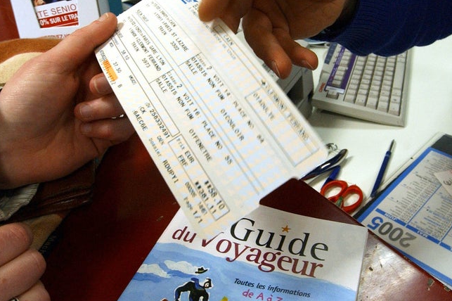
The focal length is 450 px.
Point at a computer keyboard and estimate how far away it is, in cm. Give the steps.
Location: (364, 85)
Endpoints: (320, 79), (407, 92)
Size in pixels = sqrt((407 - 320)^2 + (92 - 79)^2) = 88 px
True size ≈ 14.2 cm
Depth = focal length * true size / size in pixels = 450 * 14.2 / 88 = 72.6 cm
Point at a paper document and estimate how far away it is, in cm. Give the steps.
Location: (206, 110)
Endpoints: (133, 8), (267, 193)
Size in pixels = sqrt((267 - 133)^2 + (193 - 8)^2) = 228 px
True size ≈ 20.6 cm
Depth = focal length * true size / size in pixels = 450 * 20.6 / 228 = 40.7 cm
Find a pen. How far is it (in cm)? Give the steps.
Location: (382, 171)
Endpoints: (371, 197), (394, 140)
Size in pixels = sqrt((394 - 371)^2 + (197 - 140)^2) = 61 px
True size ≈ 7.7 cm
Depth = focal length * true size / size in pixels = 450 * 7.7 / 61 = 56.8 cm
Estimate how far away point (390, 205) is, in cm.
54.5
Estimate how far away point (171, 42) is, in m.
0.46
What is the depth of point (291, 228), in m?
0.46
